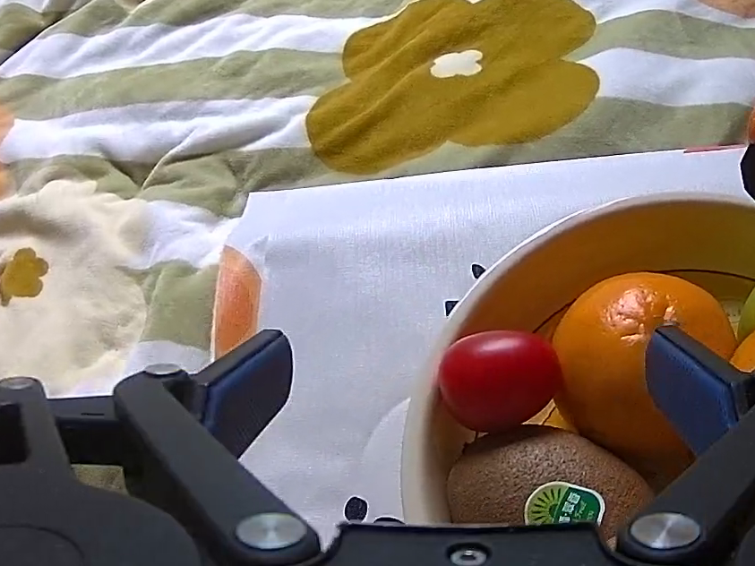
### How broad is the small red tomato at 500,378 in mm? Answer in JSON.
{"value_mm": 36}

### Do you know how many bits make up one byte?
Eight bits

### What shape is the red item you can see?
It is a smooth oval.

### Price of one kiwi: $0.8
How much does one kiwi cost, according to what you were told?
$0.8

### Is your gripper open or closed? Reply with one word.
Open

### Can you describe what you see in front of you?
My gripper is over a pale bowl of fruit, which sits on a white printed sheet on top of a striped, flower-patterned blanket.

